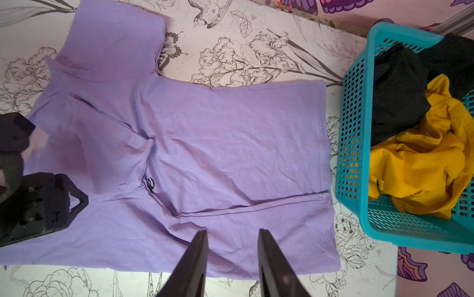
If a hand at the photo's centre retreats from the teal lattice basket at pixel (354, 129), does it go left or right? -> Left.
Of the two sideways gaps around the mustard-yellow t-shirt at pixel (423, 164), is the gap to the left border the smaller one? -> No.
